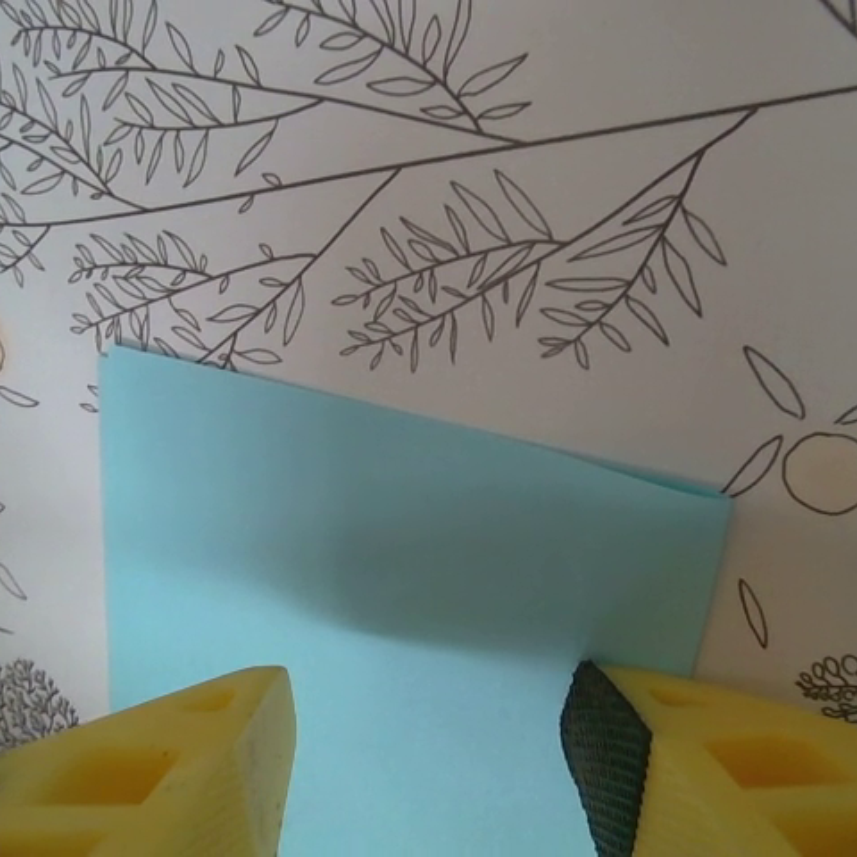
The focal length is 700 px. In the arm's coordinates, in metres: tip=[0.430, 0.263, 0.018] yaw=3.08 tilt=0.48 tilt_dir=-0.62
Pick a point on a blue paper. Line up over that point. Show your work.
Blue paper: at (432, 570)
Spot straight below the gripper: (459, 673)
Offset right in the picture ≈ -0.004 m
Offset up in the picture ≈ 0.015 m
Picture right, in the arm's axes = (cos(yaw), sin(yaw)) = (cos(3.08), sin(3.08)) = (-0.998, 0.062)
Picture up, in the arm's axes = (-sin(yaw), cos(yaw)) = (-0.062, -0.998)
Move = offset right × picture right + offset up × picture up = -0.004 × (-0.998, 0.062) + 0.015 × (-0.062, -0.998) = (0.003, -0.015) m
Goal = tip + move = (0.430, 0.263) + (0.003, -0.015) = (0.433, 0.248) m
Length of the move = √(0.003² + (-0.015)²) = 0.015 m
Lined up before the move (within 0.02 m)? 0.015 < 0.02, so yes
